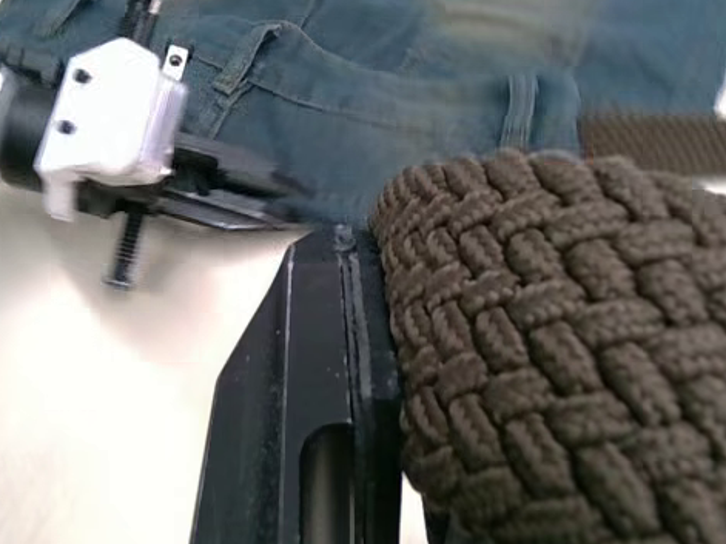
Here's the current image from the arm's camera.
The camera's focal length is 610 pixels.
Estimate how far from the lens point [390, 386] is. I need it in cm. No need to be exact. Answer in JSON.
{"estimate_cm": 6}

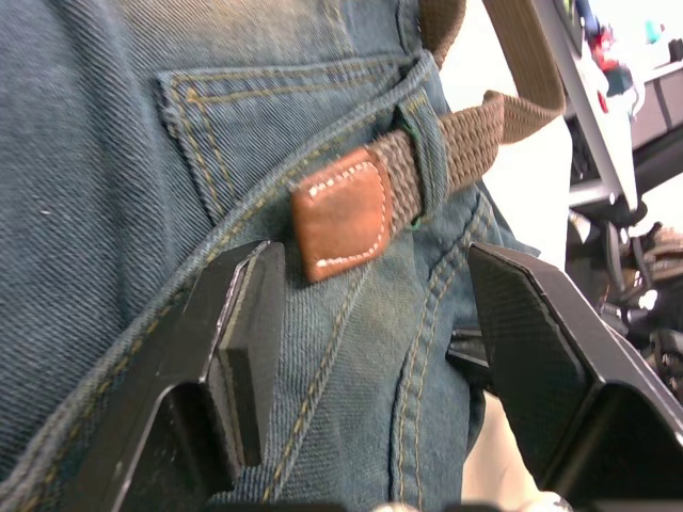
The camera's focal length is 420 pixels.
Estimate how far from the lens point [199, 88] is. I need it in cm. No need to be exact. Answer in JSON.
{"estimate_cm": 10}

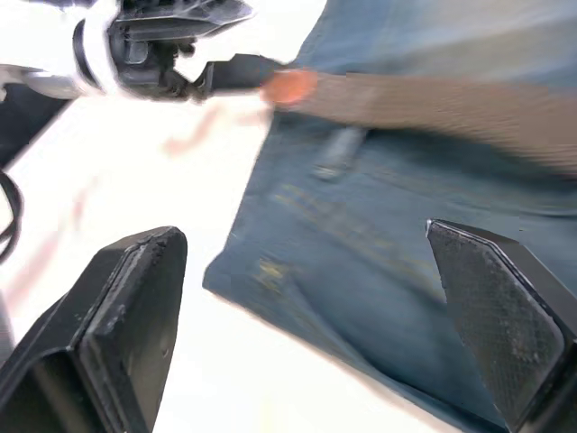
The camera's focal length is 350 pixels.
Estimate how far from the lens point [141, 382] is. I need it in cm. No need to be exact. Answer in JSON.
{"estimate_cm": 7}

